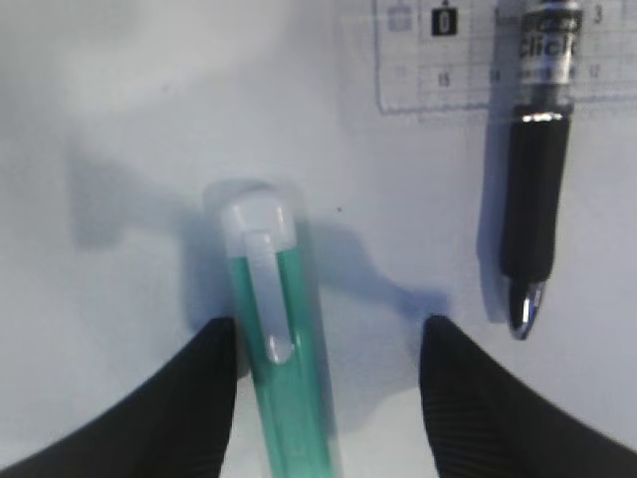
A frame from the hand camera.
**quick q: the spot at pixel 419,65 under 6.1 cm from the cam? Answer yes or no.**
no

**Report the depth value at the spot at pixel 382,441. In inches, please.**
It's roughly 5 in from the lens.

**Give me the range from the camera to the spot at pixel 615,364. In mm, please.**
Roughly 123 mm.

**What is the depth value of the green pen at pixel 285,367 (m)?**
About 0.11 m from the camera.

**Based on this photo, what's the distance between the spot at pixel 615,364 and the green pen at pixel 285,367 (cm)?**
Looks like 8 cm.

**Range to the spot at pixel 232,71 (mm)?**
Around 105 mm.

